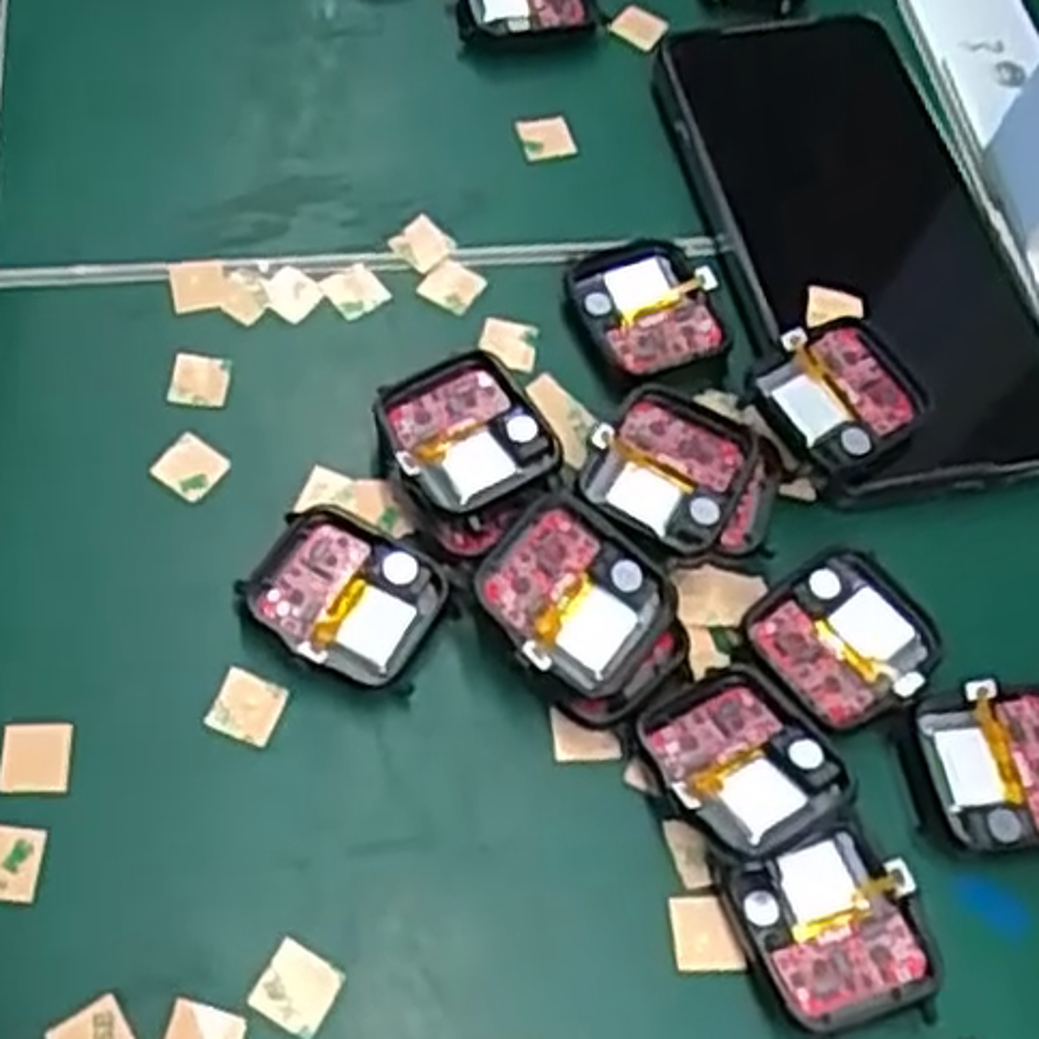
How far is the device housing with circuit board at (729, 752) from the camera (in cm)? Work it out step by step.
Opposite edges: (682, 687), (797, 841)
Real size ≈ 4.4 cm
Size in the image = √((797 - 682)² + (841 - 687)²) = 192 px
Focal length ≈ 1390 px
Distance from the camera = focal length · real size / size in the image = 1390 · 4.4 / 192 = 31.9 cm
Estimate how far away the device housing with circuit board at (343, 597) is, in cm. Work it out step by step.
Opposite edges: (266, 552), (424, 643)
Real size ≈ 4.4 cm
Size in the image = √((424 - 266)² + (643 - 552)²) = 182 px
Distance from the camera = focal length · real size / size in the image = 1390 · 4.4 / 182 = 33.6 cm
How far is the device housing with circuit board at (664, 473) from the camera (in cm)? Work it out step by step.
Opposite edges: (579, 480), (773, 480)
Real size ≈ 4.9 cm
Size in the image = 773 - 579 = 194 px
Distance from the camera = focal length · real size / size in the image = 1390 · 4.9 / 194 = 35.1 cm
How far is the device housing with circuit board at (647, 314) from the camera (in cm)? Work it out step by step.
Opposite edges: (571, 325), (718, 282)
Real size ≈ 4.2 cm
Size in the image = √((718 - 571)² + (325 - 282)²) = 153 px
Distance from the camera = focal length · real size / size in the image = 1390 · 4.2 / 153 = 38.2 cm
